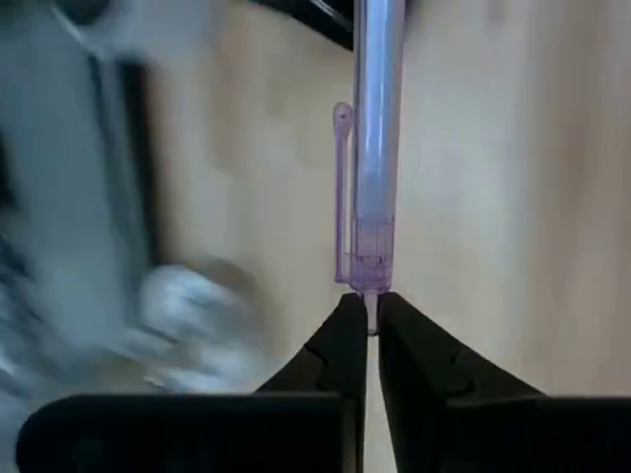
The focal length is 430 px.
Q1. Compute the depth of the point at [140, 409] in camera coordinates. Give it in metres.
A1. The camera's distance to the point at [140, 409] comes out to 0.036 m.

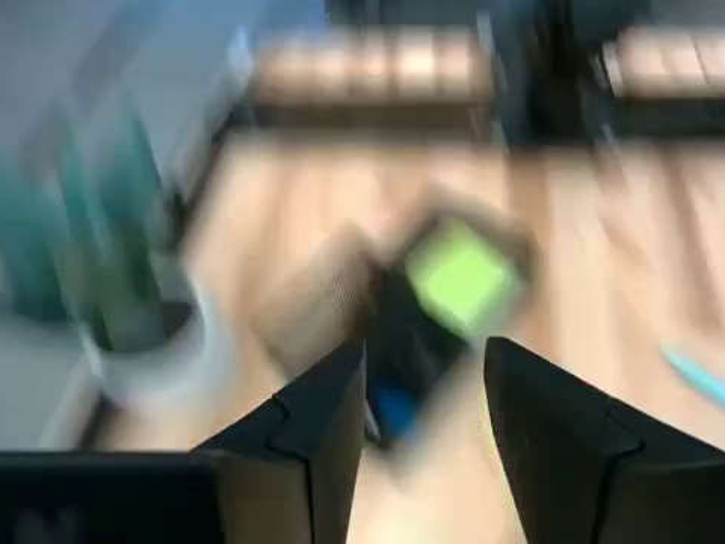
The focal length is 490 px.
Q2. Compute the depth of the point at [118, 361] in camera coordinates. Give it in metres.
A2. The camera's distance to the point at [118, 361] comes out to 0.356 m.

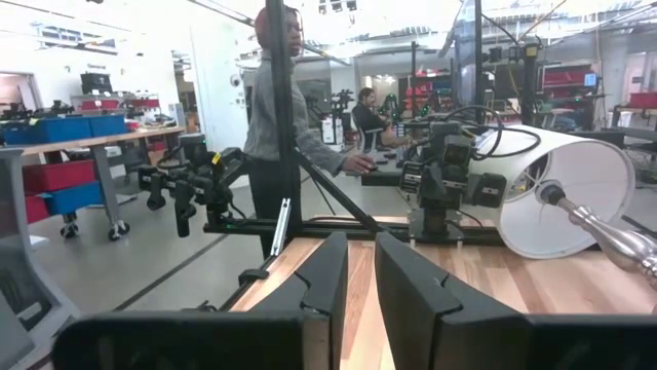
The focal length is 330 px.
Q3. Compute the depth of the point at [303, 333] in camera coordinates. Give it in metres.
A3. The camera's distance to the point at [303, 333] comes out to 0.035 m.

